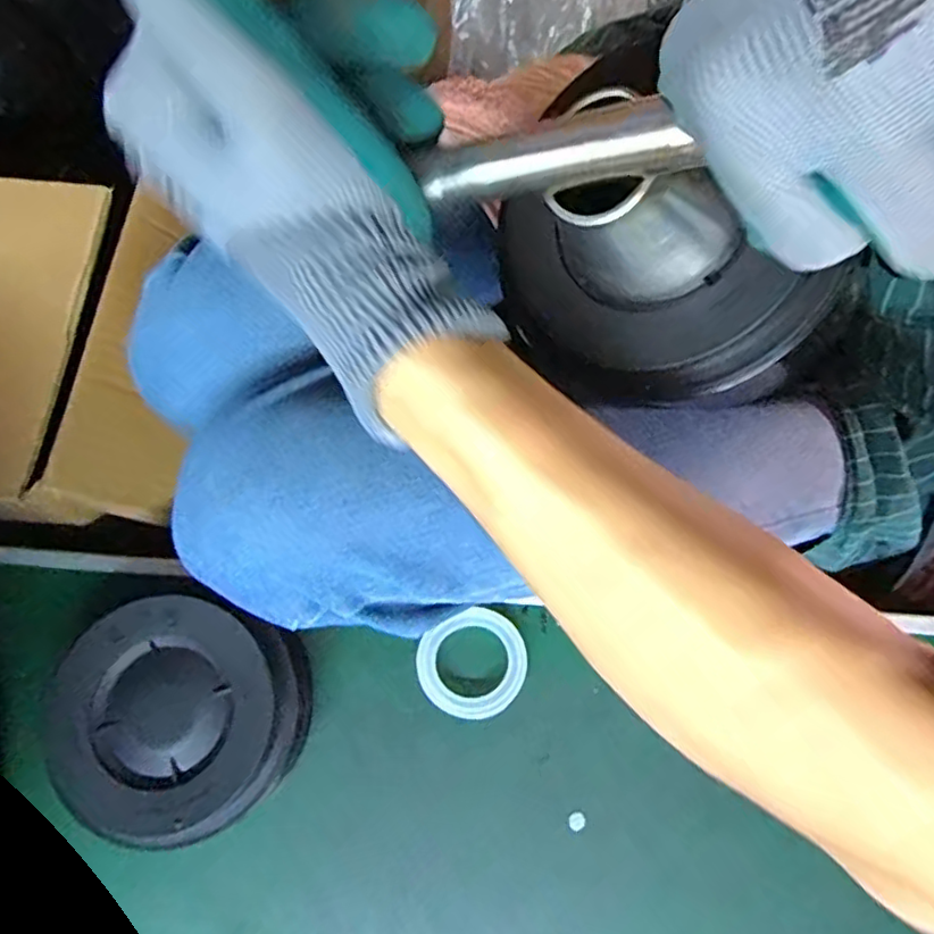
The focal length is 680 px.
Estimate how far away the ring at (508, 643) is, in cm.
36.8
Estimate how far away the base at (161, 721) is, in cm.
34.8
